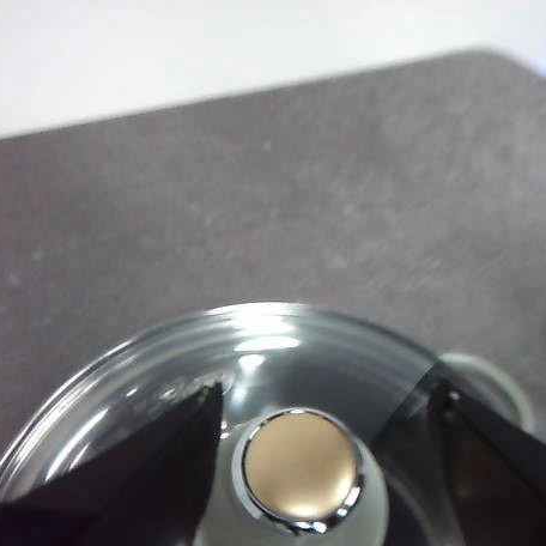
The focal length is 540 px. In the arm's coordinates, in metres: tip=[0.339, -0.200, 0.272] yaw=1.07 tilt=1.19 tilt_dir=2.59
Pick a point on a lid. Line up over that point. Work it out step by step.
Lid: pixel (152, 383)
Spot straight below the gripper: (304, 518)
Offset right in the picture ≈ -0.075 m
Offset up in the picture ≈ 0.090 m
Picture right, in the arm's axes = (cos(yaw), sin(yaw)) = (cos(1.07), sin(1.07)) = (0.480, 0.877)
Picture up, in the arm's axes = (-sin(yaw), cos(yaw)) = (-0.877, 0.480)
Move = offset right × picture right + offset up × picture up = -0.075 × (0.480, 0.877) + 0.090 × (-0.877, 0.480) = (-0.115, -0.023) m
Target = tip + move = (0.339, -0.200) + (-0.115, -0.023) = (0.224, -0.223) m
Distance to move = √((-0.115)² + (-0.023)²) = 0.117 m
Lined up before moving (within 0.02 m)? 0.117 ≥ 0.02, so no
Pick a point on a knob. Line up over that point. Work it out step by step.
Knob: pixel (301, 471)
Spot straight below the gripper: (304, 518)
Offset right in the picture ≈ -0.002 m
Offset up in the picture ≈ 0.016 m
Picture right, in the arm's axes = (cos(yaw), sin(yaw)) = (cos(1.07), sin(1.07)) = (0.480, 0.877)
Picture up, in the arm's axes = (-sin(yaw), cos(yaw)) = (-0.877, 0.480)
Move = offset right × picture right + offset up × picture up = -0.002 × (0.480, 0.877) + 0.016 × (-0.877, 0.480) = (-0.015, 0.006) m
Target = tip + move = (0.339, -0.200) + (-0.015, 0.006) = (0.324, -0.194) m
Distance to move = √((-0.015)² + 0.006²) = 0.016 m
Lined up before moving (within 0.02 m)? 0.016 < 0.02, so yes
